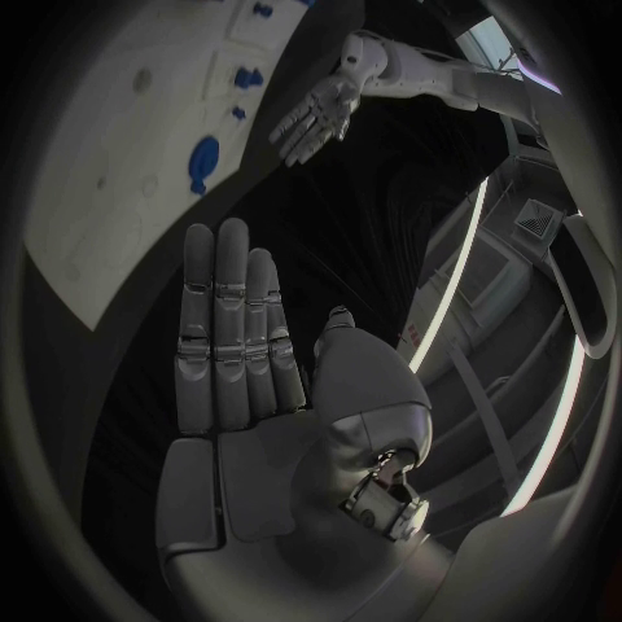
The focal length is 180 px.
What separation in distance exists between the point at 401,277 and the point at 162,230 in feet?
4.657

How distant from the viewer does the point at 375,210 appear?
0.924 metres

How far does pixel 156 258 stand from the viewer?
21.4cm

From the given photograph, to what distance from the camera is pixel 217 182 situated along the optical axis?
0.933ft

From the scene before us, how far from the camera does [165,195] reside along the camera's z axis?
16.6cm

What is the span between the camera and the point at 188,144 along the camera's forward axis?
0.506ft

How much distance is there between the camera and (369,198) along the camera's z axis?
2.935 feet

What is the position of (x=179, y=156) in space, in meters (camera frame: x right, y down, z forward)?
(-0.163, -0.155, 0.152)

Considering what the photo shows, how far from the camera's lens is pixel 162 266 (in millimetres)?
244

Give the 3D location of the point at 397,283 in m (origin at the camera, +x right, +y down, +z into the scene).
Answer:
(0.692, -0.158, 1.247)

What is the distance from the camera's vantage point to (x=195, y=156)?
0.570 ft

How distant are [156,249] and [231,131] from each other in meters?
0.200

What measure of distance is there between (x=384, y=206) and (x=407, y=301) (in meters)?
0.745

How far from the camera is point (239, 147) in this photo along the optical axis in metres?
0.279

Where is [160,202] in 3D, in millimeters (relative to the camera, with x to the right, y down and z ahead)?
(-195, -112, 164)

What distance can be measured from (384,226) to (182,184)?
3.504 ft
